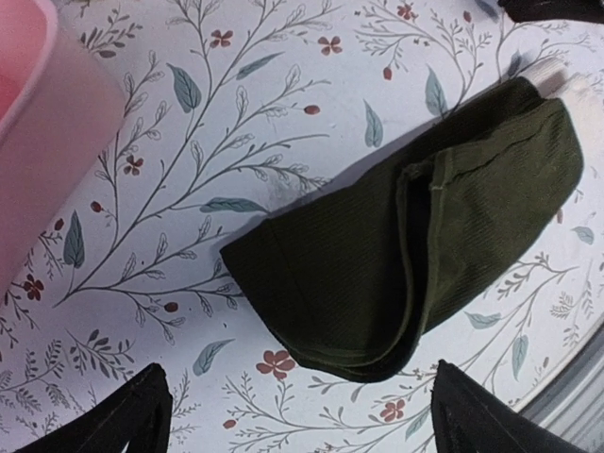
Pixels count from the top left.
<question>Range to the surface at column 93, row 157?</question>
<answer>150 millimetres</answer>
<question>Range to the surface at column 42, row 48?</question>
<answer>74 millimetres</answer>
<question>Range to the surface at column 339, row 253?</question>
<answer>150 millimetres</answer>
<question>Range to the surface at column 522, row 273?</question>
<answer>167 millimetres</answer>
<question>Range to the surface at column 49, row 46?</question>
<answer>74 millimetres</answer>
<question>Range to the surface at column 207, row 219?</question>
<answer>161 millimetres</answer>
